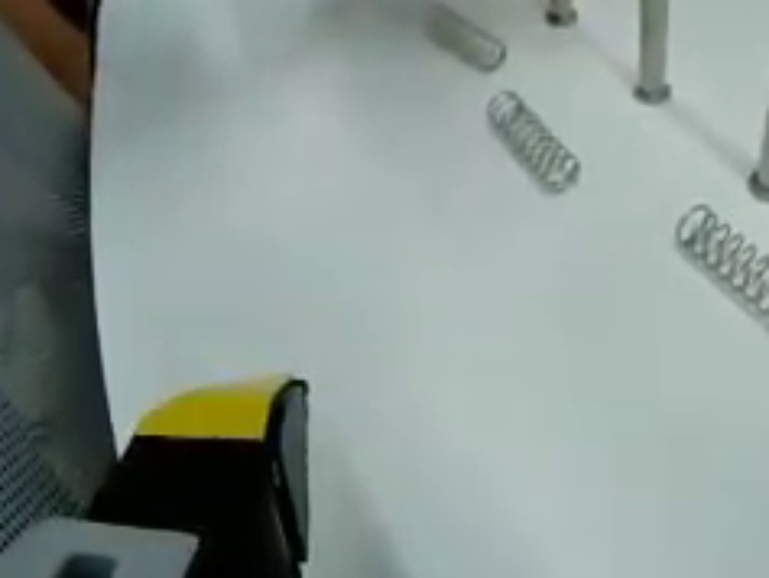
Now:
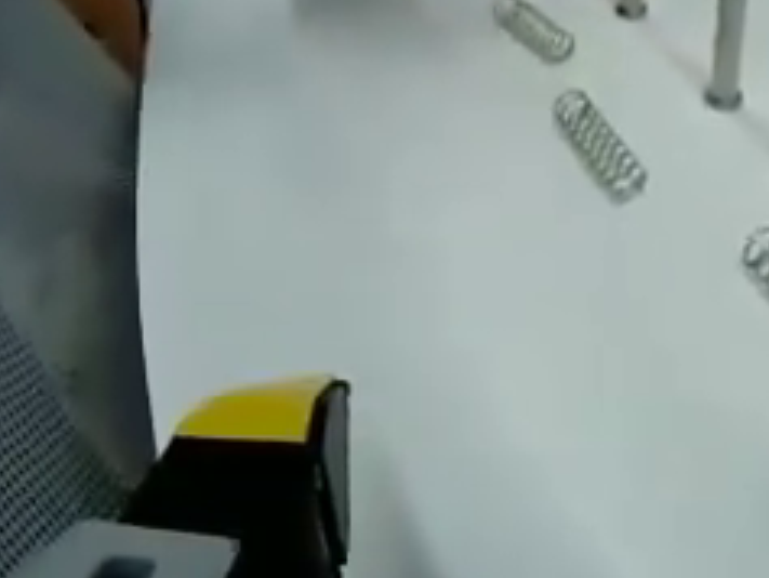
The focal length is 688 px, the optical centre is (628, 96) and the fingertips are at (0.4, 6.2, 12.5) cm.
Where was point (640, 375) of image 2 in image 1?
[581, 353]
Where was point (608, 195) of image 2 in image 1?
[543, 188]
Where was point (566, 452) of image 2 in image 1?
[512, 433]
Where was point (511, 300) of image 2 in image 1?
[452, 291]
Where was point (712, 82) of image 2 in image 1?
[640, 77]
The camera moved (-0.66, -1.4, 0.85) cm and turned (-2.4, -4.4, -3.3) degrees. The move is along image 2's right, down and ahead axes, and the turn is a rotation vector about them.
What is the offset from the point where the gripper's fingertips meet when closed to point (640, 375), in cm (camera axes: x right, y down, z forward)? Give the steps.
Match in image 1: (581, 353)
Lens distortion: large, but it has little effect on this depth
Corrected for the turn = (581, 353) rotated by (2.4, 4.4, 3.3) degrees = (621, 318)
Disparity in y = 318 - 375 = -57 px
Pixels from centre = 318 - 96 = 222 px
Depth = (focal length * move down - pixels from centre * move ahead) / disparity = (688 * (-1.4) - 222 * 0.85) / (-57) = (-963.2 - 188.7) / (-57) = -1151.9 / (-57) = 20.2 cm
Right of the camera ~ 0.4 cm
Down from the camera ~ 8.7 cm
Offset = (right, down, depth) - fingertips = (0.4, 8.7, 20.2) - (0.4, 6.2, 12.5) = (0.0, 2.5, 7.7) cm
Would the fingertips close on that exact spot? no
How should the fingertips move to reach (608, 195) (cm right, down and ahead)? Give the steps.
Match in image 1: (543, 188)
Lens distortion: small
Corrected for the turn = (543, 188) rotated by (2.4, 4.4, 3.3) degrees = (592, 155)
Disparity in y = 155 - 195 = -40 px
Pixels from centre = 155 - 96 = 59 px
Depth = (focal length * move down - pixels from centre * move ahead) / disparity = (688 * (-1.4) - 59 * 0.85) / (-40) = (-963.2 - 50.15) / (-40) = -1013.35 / (-40) = 25.3 cm
Right of the camera = (x - centre x) * depth / focal length = (608 - 628) * 25.3 / 688 = -0.7 cm
Down from the camera = (y - centre y) * depth / focal length = (195 - 96) * 25.3 / 688 = 3.6 cm
Offset = (right, down, depth) - fingertips = (-0.7, 3.6, 25.3) - (0.4, 6.2, 12.5) = (-1.1, -2.6, 12.8) cm
Would the fingertips close on that exact spot? no
